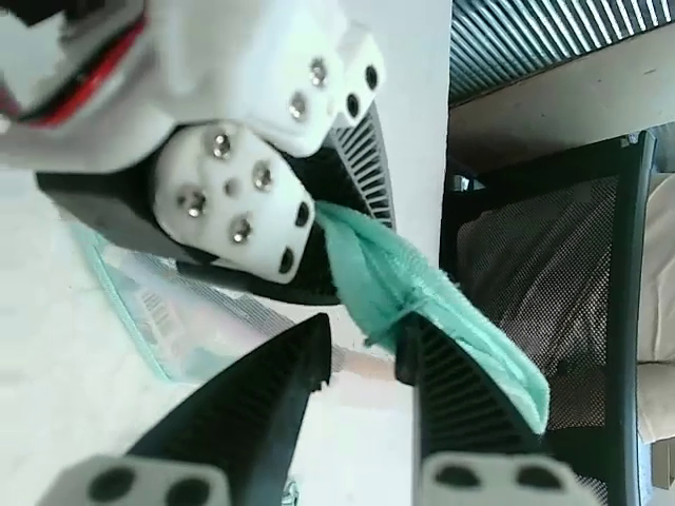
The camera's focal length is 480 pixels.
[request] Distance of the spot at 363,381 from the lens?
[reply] 38.7 centimetres
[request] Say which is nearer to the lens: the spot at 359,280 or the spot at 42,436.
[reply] the spot at 359,280
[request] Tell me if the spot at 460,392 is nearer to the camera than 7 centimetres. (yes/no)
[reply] no
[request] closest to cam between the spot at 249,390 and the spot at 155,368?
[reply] the spot at 249,390
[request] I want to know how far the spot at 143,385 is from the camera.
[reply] 25.6 centimetres
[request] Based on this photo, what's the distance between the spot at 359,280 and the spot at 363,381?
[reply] 26.8 centimetres
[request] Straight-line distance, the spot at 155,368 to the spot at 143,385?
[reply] 1.0 centimetres
